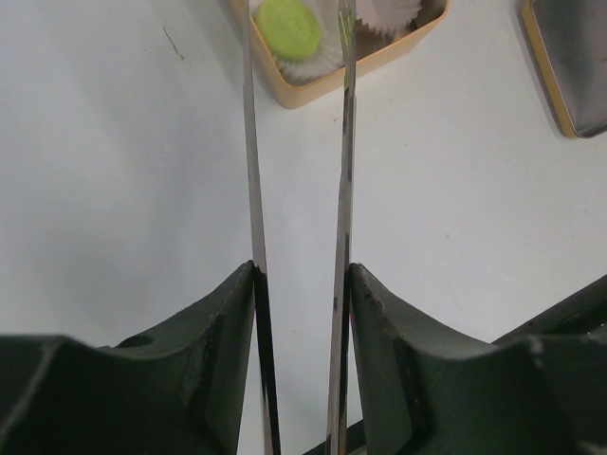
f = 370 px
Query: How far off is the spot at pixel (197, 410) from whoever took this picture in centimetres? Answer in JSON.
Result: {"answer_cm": 7.2}
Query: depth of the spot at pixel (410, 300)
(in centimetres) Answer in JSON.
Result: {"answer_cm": 28.7}
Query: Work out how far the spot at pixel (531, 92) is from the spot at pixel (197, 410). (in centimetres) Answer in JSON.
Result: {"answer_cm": 32.0}
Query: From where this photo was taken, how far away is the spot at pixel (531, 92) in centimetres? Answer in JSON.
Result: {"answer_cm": 28.3}
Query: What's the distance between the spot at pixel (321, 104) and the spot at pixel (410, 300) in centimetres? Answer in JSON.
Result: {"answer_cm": 16.2}
